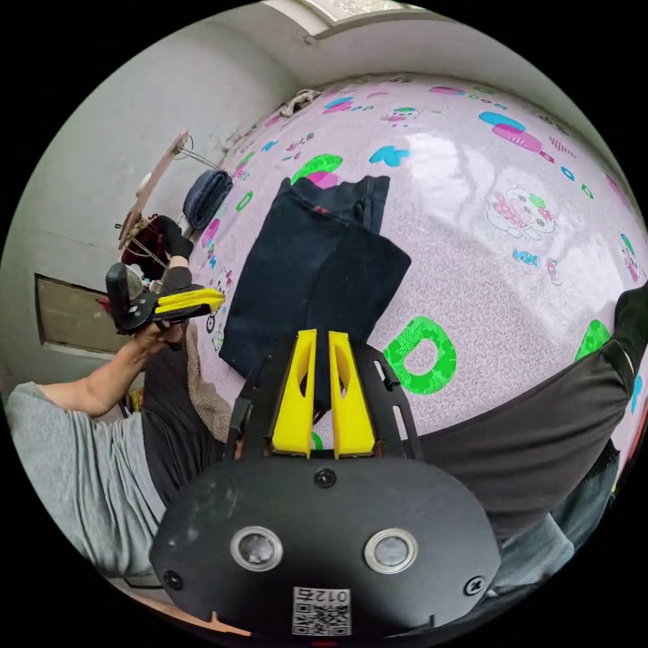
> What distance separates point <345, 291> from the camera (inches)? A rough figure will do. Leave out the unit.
19
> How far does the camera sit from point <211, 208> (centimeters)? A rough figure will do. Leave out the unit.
132
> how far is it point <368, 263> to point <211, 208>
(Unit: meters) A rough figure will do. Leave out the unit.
1.66
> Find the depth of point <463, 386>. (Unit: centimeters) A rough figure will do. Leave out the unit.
37
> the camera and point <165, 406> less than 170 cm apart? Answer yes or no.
Yes.
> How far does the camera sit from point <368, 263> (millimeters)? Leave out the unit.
467
